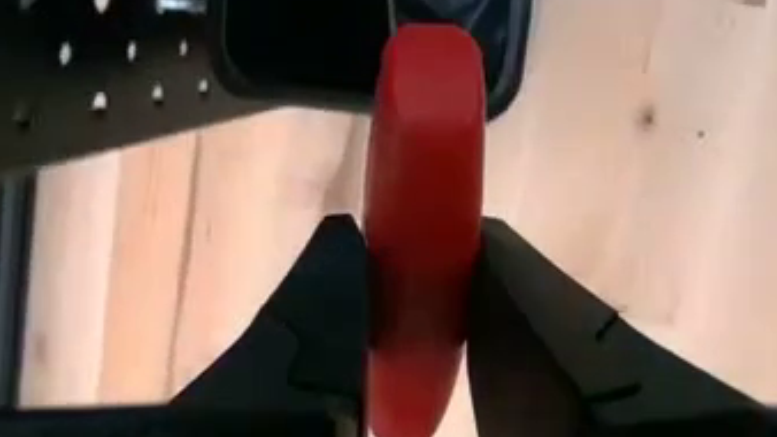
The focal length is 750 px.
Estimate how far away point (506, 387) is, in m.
0.079
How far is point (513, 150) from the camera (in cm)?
36.6
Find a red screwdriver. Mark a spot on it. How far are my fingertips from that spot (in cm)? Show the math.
Where the fingertips would meet: pixel (436, 257), depth ≈ 11.0 cm
Red screwdriver: pixel (426, 224), depth ≈ 8.6 cm
Forward = object depth − fingertip depth = 8.6 − 11.0 = -2.4 cm
Right of the fingertips ≈ -0.3 cm
Down from the fingertips ≈ -0.8 cm
Distance = √(forward² + right² + down²) = √((-2.4)² + (-0.3)² + (-0.8)²) = 2.5 cm
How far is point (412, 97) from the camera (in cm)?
8.2
